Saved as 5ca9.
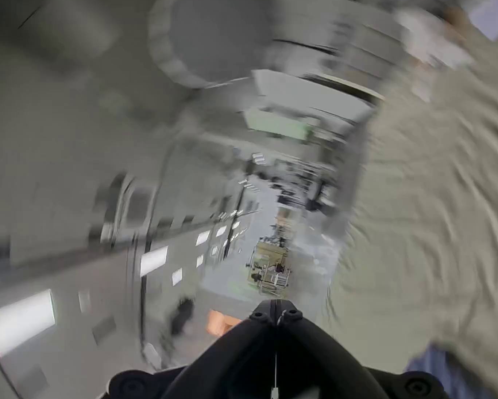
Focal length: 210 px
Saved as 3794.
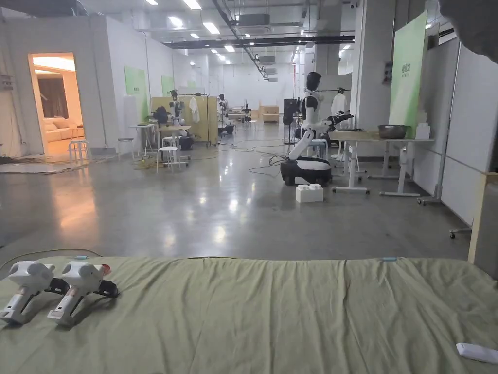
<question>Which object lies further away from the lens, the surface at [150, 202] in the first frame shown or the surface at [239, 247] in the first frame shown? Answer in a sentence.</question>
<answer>That would be the surface at [239, 247] in the first frame shown.</answer>
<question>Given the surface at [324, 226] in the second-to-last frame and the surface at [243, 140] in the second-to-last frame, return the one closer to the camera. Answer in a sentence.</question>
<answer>The surface at [324, 226] in the second-to-last frame is closest.</answer>
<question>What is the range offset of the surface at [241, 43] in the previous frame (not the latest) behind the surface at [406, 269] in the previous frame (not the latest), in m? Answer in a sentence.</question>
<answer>It's 0.67 m deeper.</answer>
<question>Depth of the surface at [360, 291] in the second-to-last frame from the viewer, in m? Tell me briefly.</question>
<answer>Roughly 0.68 m.</answer>
